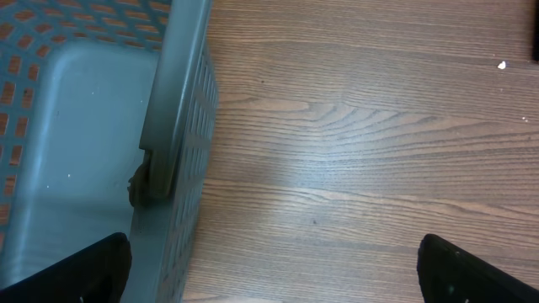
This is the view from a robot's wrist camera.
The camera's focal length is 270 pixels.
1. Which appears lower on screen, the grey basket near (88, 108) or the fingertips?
the fingertips
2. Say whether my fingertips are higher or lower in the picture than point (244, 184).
lower
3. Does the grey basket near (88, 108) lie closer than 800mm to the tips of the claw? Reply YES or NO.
YES
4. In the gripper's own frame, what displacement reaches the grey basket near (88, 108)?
left: 260mm, down: 41mm and forward: 302mm
